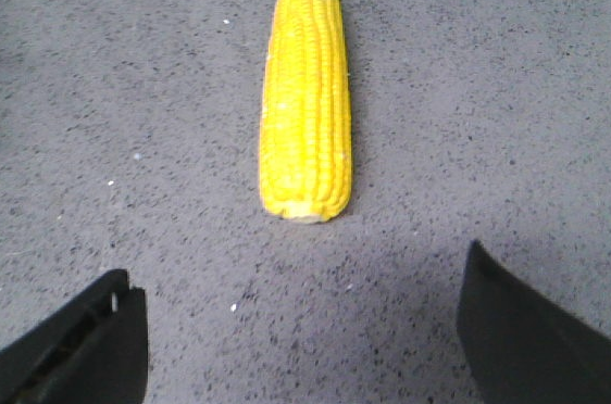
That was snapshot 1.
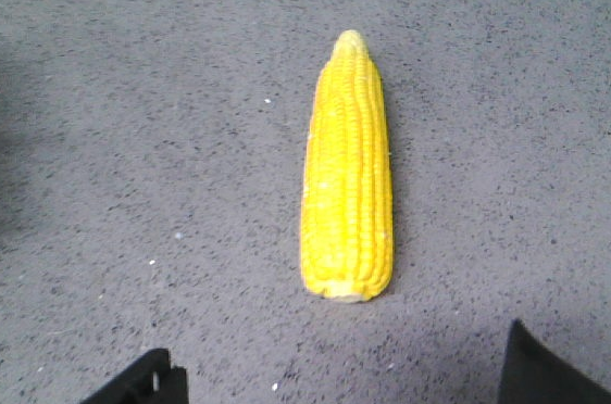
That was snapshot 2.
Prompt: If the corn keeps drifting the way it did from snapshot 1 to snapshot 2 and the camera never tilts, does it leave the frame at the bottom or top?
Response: bottom

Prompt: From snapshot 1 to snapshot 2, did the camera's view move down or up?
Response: up

